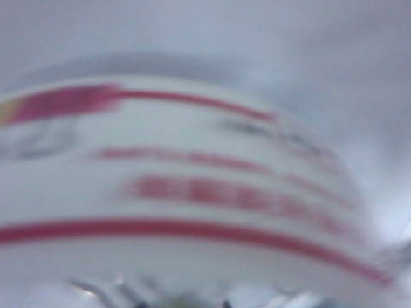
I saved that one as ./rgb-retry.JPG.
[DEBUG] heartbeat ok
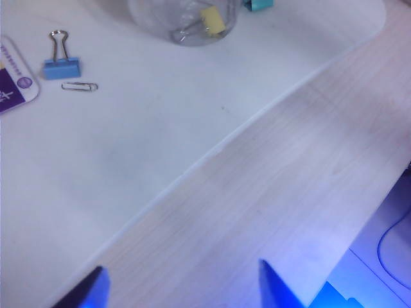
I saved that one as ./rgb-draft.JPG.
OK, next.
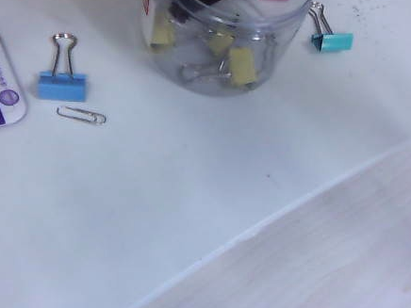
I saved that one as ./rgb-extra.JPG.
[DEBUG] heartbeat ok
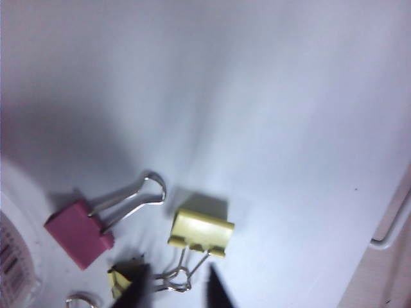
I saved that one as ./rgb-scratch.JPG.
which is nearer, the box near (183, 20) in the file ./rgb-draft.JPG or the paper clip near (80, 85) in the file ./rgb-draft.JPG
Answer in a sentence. Of the box near (183, 20) in the file ./rgb-draft.JPG and the paper clip near (80, 85) in the file ./rgb-draft.JPG, the one in front from the camera's view is the paper clip.
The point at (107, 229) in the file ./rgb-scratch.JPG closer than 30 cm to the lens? yes
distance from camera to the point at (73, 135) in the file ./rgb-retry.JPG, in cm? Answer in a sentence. As far as I can tell, the point at (73, 135) in the file ./rgb-retry.JPG is 7.3 cm from the camera.
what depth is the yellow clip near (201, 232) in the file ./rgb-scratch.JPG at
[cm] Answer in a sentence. In camera coordinates, the yellow clip near (201, 232) in the file ./rgb-scratch.JPG has a depth of 12.7 cm.
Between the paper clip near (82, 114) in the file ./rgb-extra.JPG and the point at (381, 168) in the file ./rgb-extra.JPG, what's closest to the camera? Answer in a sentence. The nearer to the camera, of the paper clip near (82, 114) in the file ./rgb-extra.JPG and the point at (381, 168) in the file ./rgb-extra.JPG, is the paper clip near (82, 114) in the file ./rgb-extra.JPG.
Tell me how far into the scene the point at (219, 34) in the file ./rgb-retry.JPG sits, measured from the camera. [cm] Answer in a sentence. Looking through the camera, the point at (219, 34) in the file ./rgb-retry.JPG is about 6.6 cm away.
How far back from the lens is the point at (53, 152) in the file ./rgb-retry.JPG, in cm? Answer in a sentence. The camera sees the point at (53, 152) in the file ./rgb-retry.JPG at a depth of 7.4 cm.
